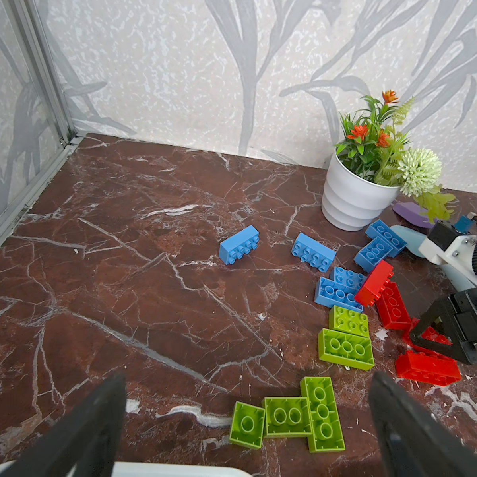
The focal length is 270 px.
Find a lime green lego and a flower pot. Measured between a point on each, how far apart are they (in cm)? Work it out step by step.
Lime green lego: pixel (349, 322), depth ≈ 36.0 cm
Flower pot: pixel (355, 199), depth ≈ 43.5 cm
Difference in the image plane ≈ 16.8 cm
Depth difference = 43.5 − 36.0 = 7.5 cm
Total distance = √(difference in the image plane² + depth difference²) = √(16.8² + 7.5²) = 18.4 cm
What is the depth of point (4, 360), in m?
0.290
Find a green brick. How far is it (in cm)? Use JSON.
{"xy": [326, 439], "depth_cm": 27.9}
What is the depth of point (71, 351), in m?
0.306
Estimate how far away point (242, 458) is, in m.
0.269
